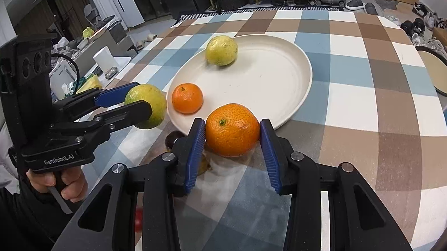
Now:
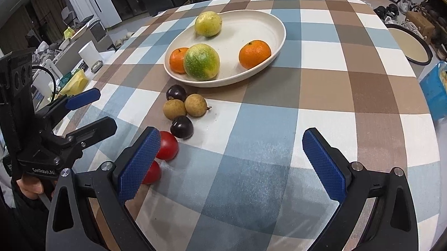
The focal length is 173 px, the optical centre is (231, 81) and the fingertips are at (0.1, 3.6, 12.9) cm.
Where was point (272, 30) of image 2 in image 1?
[295, 65]
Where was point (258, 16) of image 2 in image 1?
[279, 43]
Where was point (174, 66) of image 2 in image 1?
[176, 106]
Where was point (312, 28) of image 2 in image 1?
[343, 64]
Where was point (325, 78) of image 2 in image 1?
[352, 142]
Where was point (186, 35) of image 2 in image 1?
[196, 61]
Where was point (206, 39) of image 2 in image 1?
[217, 69]
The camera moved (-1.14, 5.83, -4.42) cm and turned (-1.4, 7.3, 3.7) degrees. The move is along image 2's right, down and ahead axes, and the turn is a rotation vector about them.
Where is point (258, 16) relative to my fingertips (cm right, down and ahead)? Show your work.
In image 1: (279, 43)
Lens distortion: too large to triangulate
Estimated depth ≈ 32.6 cm
Right of the camera ≈ 5.3 cm
Down from the camera ≈ -13.2 cm
Offset = (right, down, depth) - fingertips = (5.3, -13.2, 32.6) - (0.1, 3.6, 12.9) = (5.2, -16.8, 19.7) cm
Would the fingertips close on that exact spot? no
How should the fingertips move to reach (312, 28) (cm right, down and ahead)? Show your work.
In image 1: (343, 64)
Lens distortion: too large to triangulate
Estimated depth ≈ 29.1 cm
Right of the camera ≈ 15.4 cm
Down from the camera ≈ -10.2 cm
Offset = (right, down, depth) - fingertips = (15.4, -10.2, 29.1) - (0.1, 3.6, 12.9) = (15.3, -13.8, 16.2) cm
Would the fingertips close on that exact spot? no
